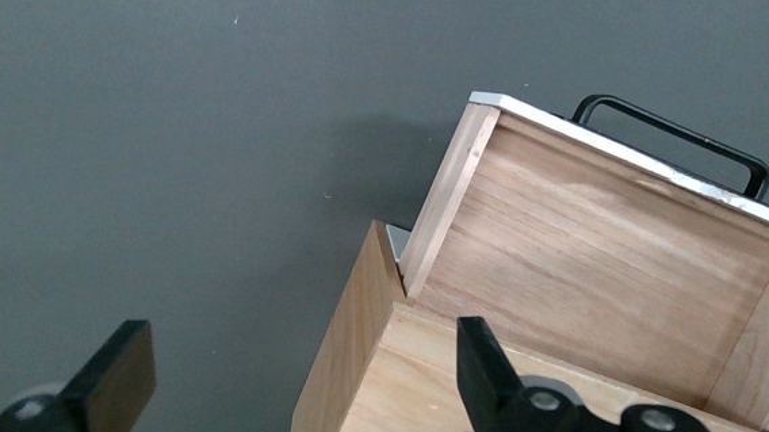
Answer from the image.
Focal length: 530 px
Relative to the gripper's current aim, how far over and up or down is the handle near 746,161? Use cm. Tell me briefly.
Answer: 32.1 centimetres right and 3.6 centimetres up.
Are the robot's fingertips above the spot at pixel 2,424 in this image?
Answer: Yes.
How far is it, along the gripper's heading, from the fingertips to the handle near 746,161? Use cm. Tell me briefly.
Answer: Close to 23.8 centimetres.
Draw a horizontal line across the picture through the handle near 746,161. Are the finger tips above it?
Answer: No.
